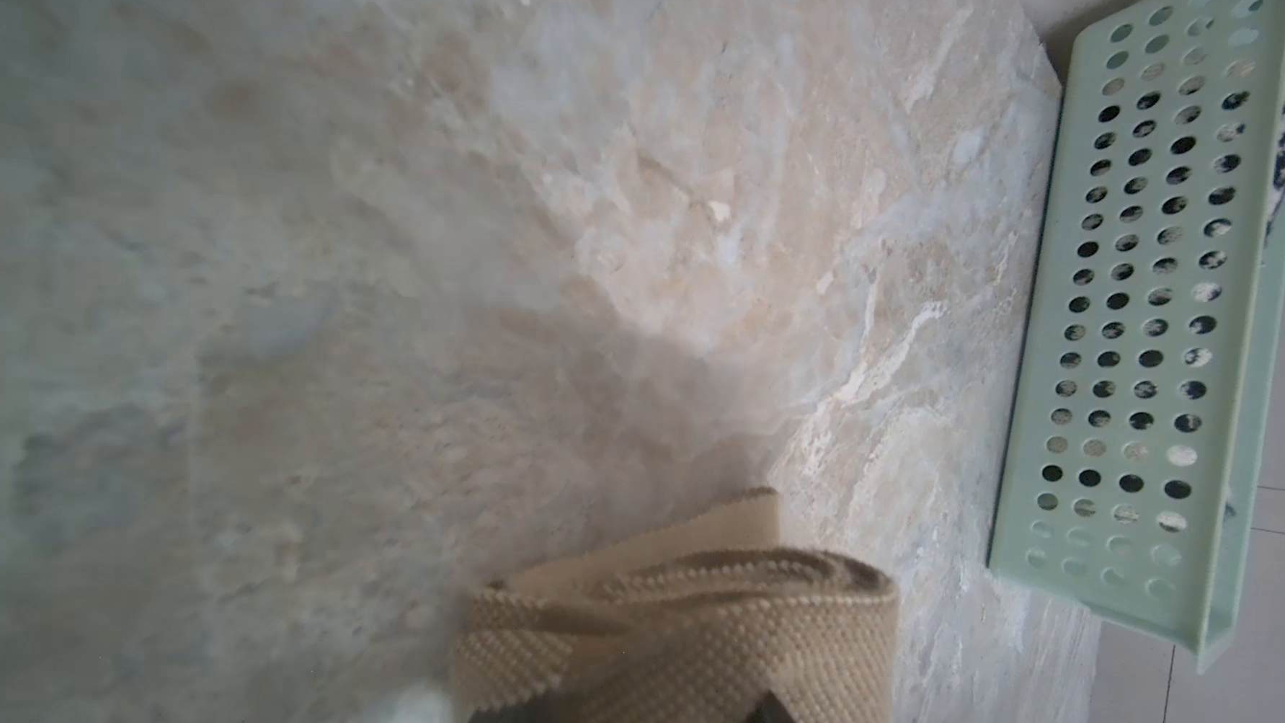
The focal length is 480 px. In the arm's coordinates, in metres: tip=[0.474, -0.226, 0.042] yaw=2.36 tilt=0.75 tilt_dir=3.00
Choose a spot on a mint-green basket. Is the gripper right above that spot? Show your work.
Mint-green basket: pixel (1142, 298)
Going straight down, the gripper lands at: (637, 683)
Gap right in the picture ≈ 0.297 m
Gap up in the picture ≈ 0.095 m
Picture right, in the arm's axes = (cos(yaw), sin(yaw)) = (cos(2.36), sin(2.36)) = (-0.710, 0.704)
Picture up, in the arm's axes = (-sin(yaw), cos(yaw)) = (-0.704, -0.710)
Move = gap right × picture right + gap up × picture up = 0.297 × (-0.710, 0.704) + 0.095 × (-0.704, -0.710) = (-0.278, 0.142) m
Target = tip + move = (0.474, -0.226) + (-0.278, 0.142) = (0.196, -0.084) m
Length of the move = √((-0.278)² + 0.142²) = 0.312 m
Lined up (within 0.02 m)? 0.312 ≥ 0.02, so no
